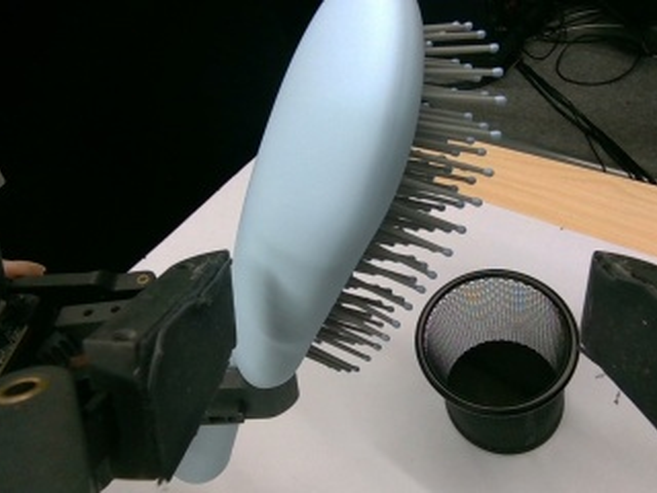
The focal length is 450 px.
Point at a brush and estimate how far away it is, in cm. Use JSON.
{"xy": [323, 296], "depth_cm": 10.6}
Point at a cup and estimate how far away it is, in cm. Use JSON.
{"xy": [497, 329], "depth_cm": 33.2}
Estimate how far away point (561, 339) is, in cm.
26.5
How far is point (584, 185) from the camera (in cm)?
45.2
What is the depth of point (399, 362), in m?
0.365
